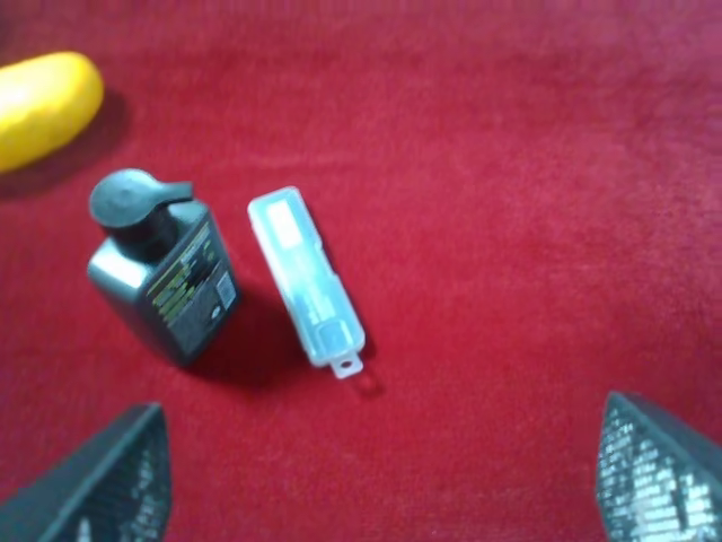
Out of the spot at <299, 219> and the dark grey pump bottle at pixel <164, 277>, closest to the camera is the dark grey pump bottle at pixel <164, 277>.
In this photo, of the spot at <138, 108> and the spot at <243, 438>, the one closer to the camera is the spot at <243, 438>.
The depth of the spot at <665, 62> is 535 millimeters.
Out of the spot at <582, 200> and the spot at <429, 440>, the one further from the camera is the spot at <582, 200>.
